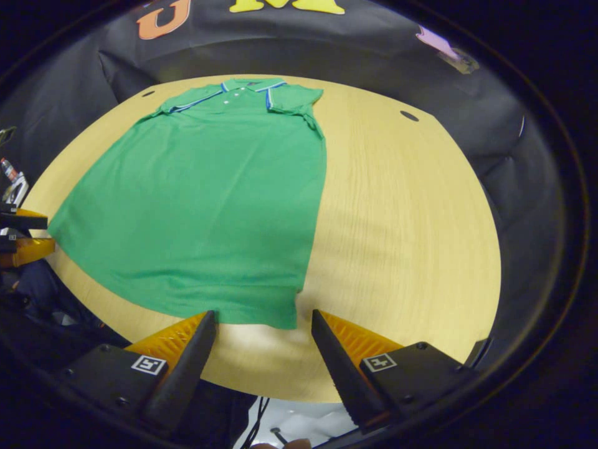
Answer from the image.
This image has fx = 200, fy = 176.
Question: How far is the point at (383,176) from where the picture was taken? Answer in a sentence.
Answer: Relative to the camera, the point at (383,176) sits at a depth of 0.249 meters.

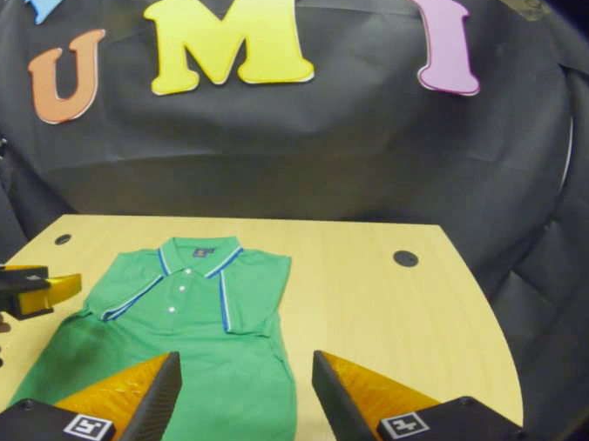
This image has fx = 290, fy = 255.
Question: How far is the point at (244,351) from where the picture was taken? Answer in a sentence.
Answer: Relative to the camera, the point at (244,351) sits at a depth of 0.341 meters.

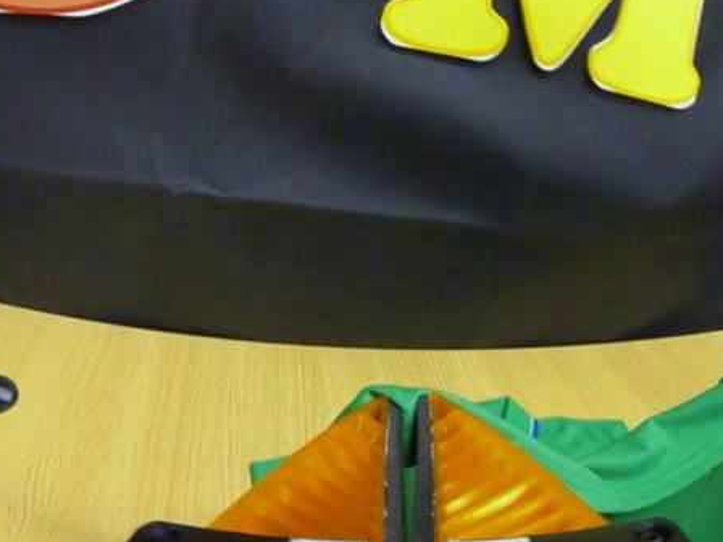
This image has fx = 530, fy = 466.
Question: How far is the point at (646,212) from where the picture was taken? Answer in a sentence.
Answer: Relative to the camera, the point at (646,212) sits at a depth of 0.473 meters.

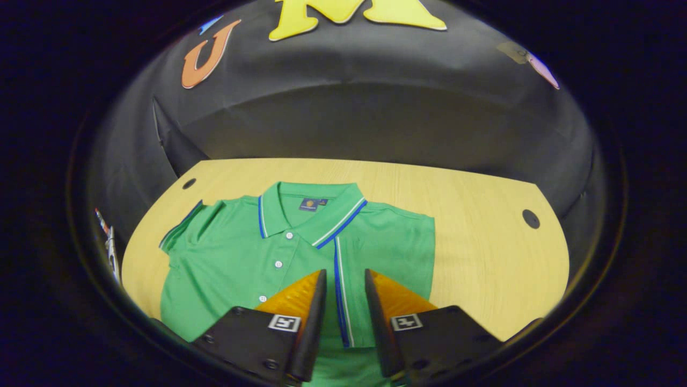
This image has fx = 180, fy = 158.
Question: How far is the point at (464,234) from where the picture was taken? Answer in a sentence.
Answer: Relative to the camera, the point at (464,234) sits at a depth of 0.197 meters.

